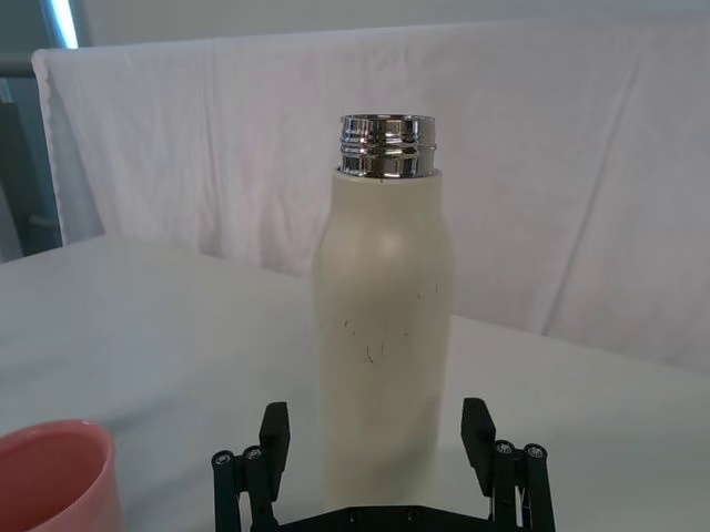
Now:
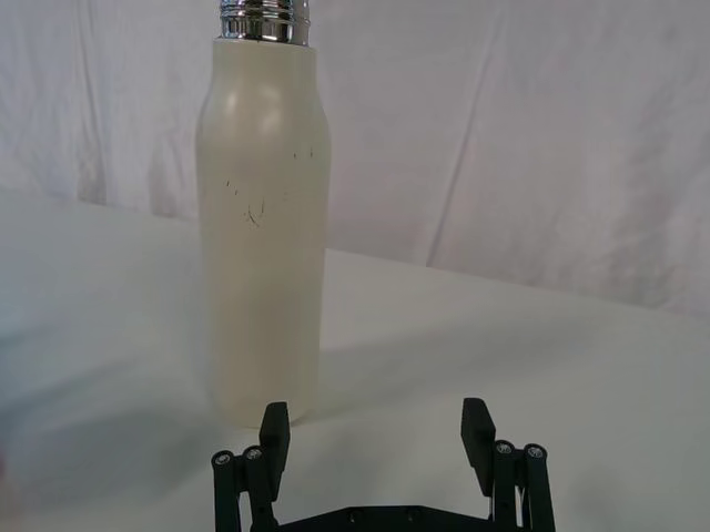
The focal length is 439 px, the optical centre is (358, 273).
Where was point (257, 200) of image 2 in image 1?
[376, 338]
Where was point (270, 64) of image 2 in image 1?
[392, 202]
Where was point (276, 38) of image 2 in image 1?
[399, 174]
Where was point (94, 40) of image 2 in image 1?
[216, 106]
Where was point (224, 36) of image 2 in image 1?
[344, 170]
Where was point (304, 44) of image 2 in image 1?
[429, 174]
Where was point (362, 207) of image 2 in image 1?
[470, 264]
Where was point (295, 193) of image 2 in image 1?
[416, 330]
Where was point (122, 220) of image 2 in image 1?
[236, 273]
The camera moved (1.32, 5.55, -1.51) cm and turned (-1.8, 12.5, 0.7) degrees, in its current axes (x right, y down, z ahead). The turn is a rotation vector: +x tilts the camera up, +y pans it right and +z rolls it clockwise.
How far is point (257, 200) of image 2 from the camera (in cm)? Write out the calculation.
Match in image 1: (376, 338)
Lens distortion: small
With the camera's turn undone = (376, 338) rotated by (1.8, -12.5, -0.7) degrees = (280, 325)
Parallax in y = 325 - 200 = 125 px
Pixels from centre = 325 - 273 = 52 px
Depth = (focal length * move down - pixels from centre * move ahead) / parallax = (439 * 5.55 - 52 * (-1.51)) / 125 = (2436.45 - (-78.52)) / 125 = 2514.97 / 125 = 20.1 cm
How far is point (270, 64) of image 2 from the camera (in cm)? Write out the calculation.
Match in image 1: (392, 202)
Lens distortion: small
With the camera's turn undone = (392, 202) rotated by (1.8, -12.5, -0.7) degrees = (295, 187)
Parallax in y = 187 - 64 = 123 px
Pixels from centre = 187 - 273 = -86 px
Depth = (focal length * move down - pixels from centre * move ahead) / parallax = (439 * 5.55 - (-86) * (-1.51)) / 123 = (2436.45 - 129.86) / 123 = 2306.59 / 123 = 18.8 cm
